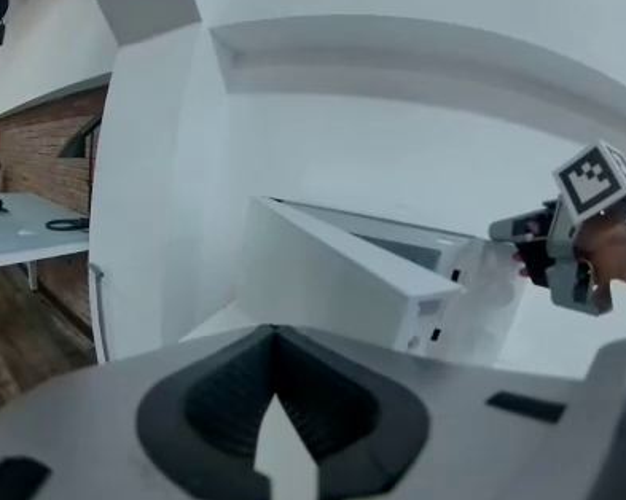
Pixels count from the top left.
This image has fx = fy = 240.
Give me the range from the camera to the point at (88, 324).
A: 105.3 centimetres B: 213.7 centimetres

A

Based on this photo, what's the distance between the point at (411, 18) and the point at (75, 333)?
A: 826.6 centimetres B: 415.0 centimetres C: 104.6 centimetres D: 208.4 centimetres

D

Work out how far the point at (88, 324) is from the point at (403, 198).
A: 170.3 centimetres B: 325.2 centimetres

A

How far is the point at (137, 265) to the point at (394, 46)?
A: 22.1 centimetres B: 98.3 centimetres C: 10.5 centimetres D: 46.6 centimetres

B

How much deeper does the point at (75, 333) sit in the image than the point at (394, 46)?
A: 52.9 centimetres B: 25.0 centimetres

A

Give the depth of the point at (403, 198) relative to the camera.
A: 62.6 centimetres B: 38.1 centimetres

A

